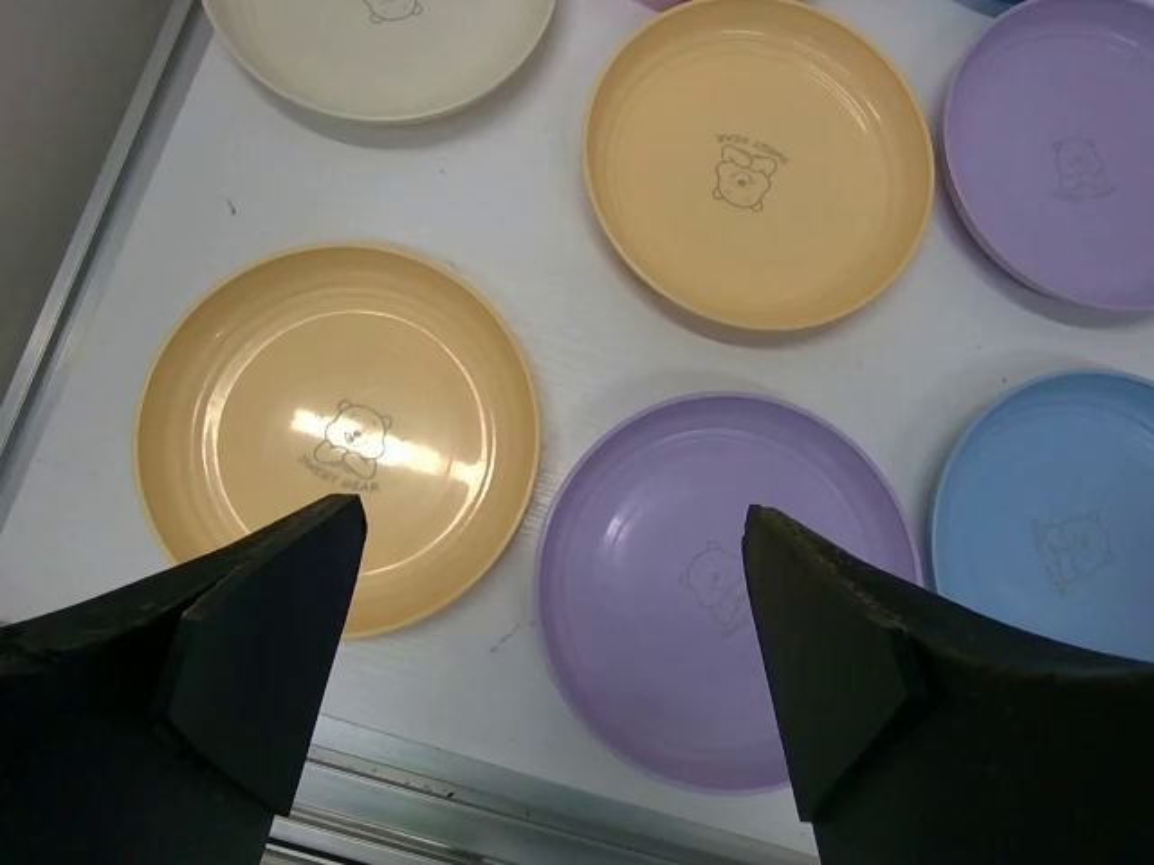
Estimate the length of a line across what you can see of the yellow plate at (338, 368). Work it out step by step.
Actual size ~ 19.7 cm
Edge pixels: (164, 348), (524, 510)
Apparent size = sqrt((524 - 164)**2 + (510 - 348)**2) = 395 px
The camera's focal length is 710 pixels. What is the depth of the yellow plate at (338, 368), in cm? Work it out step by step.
Depth = focal length * actual size / apparent size = 710 * 19.7 / 395 = 35.4 cm
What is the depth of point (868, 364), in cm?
40.2
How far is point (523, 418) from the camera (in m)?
0.367
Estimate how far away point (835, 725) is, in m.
0.096
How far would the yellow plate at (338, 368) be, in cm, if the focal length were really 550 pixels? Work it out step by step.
Depth = focal length * actual size / apparent size = 550 * 19.7 / 395 = 27.4 cm
